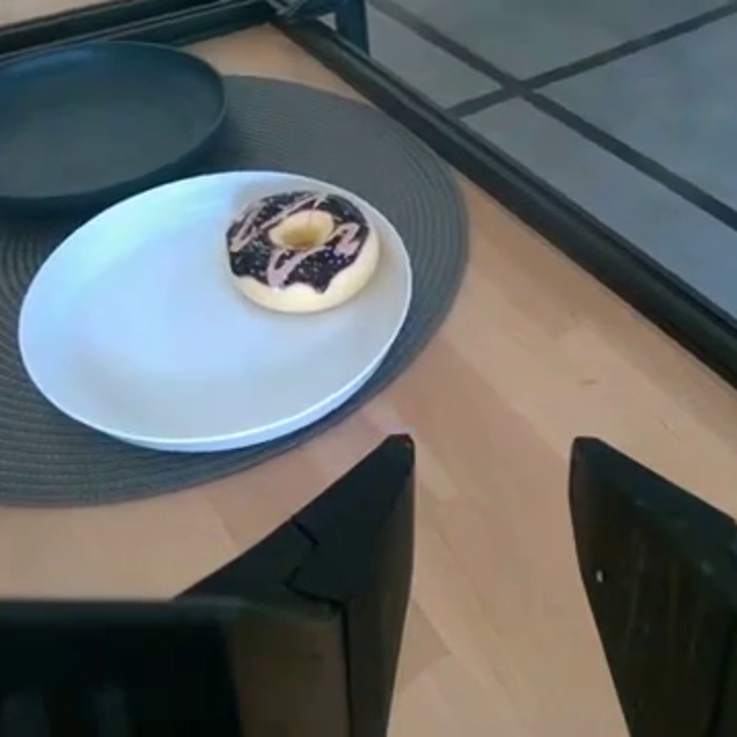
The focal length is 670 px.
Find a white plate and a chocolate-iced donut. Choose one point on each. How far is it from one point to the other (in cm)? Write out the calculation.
White plate: at (193, 371), depth: about 32.8 cm
Chocolate-iced donut: at (301, 236), depth: about 35.7 cm
Offset in the image plane: about 8.7 cm
Depth offset = 35.7 - 32.8 = 2.9 cm
Straight-line distance = sqrt(offset in the image plane^2 + depth offset^2) = sqrt(8.7^2 + 2.9^2) = 9.2 cm
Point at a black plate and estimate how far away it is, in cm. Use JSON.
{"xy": [82, 123], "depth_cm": 46.6}
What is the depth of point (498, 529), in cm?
28.5
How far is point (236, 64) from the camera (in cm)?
54.7
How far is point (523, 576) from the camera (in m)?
0.27
